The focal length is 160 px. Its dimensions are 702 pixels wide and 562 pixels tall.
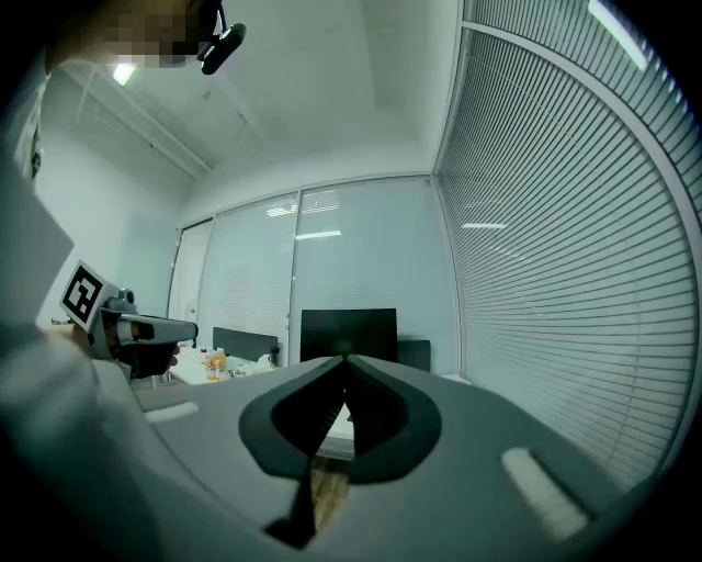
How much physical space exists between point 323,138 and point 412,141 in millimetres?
974

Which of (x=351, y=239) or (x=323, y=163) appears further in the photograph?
(x=323, y=163)

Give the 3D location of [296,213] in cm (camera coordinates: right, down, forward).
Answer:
(-47.5, -58.0, 138.7)

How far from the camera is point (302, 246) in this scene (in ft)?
4.31

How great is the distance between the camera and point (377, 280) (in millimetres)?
1137

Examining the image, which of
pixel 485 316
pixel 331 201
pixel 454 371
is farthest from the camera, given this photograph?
pixel 331 201

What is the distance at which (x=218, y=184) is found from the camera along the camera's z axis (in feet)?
5.92

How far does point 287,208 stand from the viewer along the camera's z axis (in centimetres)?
142.9

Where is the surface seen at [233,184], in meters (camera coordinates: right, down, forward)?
(-1.503, -1.203, 1.709)

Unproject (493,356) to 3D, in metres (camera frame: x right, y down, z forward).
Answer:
(0.687, 0.374, 0.609)

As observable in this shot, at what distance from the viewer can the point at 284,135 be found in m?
1.67

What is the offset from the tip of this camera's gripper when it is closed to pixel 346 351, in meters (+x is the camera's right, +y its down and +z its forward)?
(-0.016, 0.374, 0.814)

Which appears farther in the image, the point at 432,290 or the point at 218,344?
the point at 218,344

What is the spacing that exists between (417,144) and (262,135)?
1.94 meters

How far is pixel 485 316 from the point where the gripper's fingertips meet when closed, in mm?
934

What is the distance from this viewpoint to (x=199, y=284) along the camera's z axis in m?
1.49

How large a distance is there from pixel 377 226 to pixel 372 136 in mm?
1094

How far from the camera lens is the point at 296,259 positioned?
1.30 metres

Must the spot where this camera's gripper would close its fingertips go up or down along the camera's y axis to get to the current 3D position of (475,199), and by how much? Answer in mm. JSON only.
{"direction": "up", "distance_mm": 473}

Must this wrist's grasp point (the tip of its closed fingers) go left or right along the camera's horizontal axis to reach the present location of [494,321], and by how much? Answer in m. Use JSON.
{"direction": "right", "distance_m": 0.690}

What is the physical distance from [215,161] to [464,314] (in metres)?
3.65

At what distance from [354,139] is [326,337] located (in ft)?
6.15

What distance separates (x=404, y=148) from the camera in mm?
1305

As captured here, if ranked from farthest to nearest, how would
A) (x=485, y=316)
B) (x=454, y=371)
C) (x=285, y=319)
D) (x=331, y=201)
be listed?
1. (x=331, y=201)
2. (x=285, y=319)
3. (x=454, y=371)
4. (x=485, y=316)

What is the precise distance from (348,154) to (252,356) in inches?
79.69

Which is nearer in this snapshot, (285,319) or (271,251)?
(285,319)

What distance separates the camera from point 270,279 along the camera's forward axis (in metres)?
1.31
